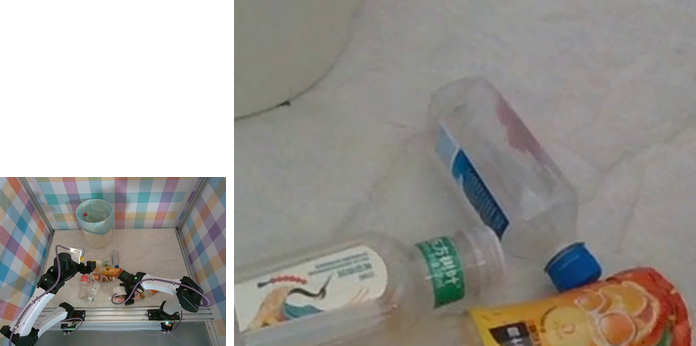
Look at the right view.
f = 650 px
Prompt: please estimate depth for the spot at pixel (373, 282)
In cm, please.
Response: Around 35.2cm.

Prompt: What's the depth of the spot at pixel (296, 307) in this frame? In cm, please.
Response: Around 33.8cm.

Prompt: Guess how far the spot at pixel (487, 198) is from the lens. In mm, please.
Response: Around 416mm.

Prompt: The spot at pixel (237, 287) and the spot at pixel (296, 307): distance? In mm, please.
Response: Around 31mm.

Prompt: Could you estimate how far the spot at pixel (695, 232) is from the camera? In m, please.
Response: Around 0.470m.

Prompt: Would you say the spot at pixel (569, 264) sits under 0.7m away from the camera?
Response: Yep.

